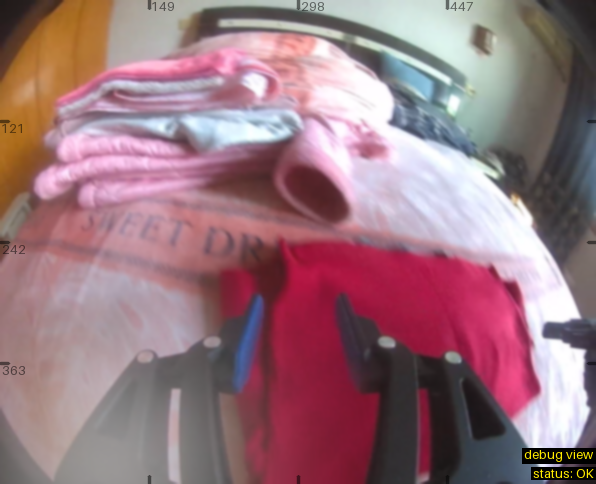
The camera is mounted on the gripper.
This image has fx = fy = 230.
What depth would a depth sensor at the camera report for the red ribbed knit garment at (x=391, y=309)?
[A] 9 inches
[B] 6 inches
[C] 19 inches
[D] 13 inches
A
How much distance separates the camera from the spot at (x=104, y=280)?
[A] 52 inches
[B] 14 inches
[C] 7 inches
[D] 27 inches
C
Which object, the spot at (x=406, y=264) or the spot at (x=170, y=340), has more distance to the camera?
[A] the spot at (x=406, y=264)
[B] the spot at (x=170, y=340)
A
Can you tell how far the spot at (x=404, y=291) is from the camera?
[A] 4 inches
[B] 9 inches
B
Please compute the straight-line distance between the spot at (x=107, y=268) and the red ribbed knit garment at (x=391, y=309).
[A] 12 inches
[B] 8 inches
A
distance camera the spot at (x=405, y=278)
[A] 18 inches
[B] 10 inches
B
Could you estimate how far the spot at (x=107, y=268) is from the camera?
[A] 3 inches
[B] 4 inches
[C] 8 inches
C
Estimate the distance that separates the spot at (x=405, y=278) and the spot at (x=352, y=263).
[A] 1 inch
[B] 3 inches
B
